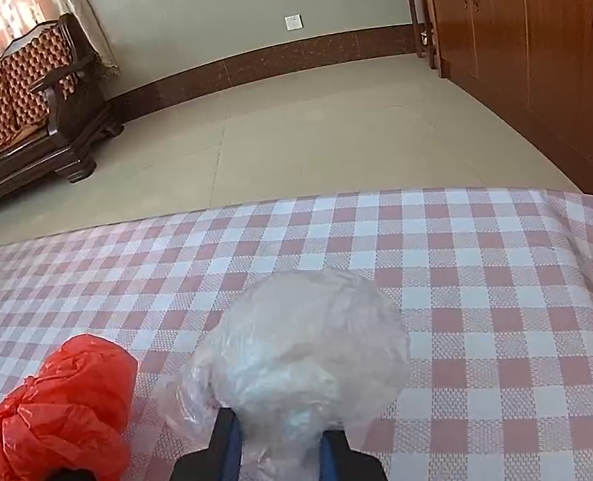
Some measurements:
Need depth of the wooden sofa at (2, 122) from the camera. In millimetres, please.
2037
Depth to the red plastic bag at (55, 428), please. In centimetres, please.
11.7
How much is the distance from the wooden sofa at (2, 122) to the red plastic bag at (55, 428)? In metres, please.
2.730
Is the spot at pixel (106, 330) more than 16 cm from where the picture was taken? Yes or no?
yes
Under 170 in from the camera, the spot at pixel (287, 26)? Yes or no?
yes
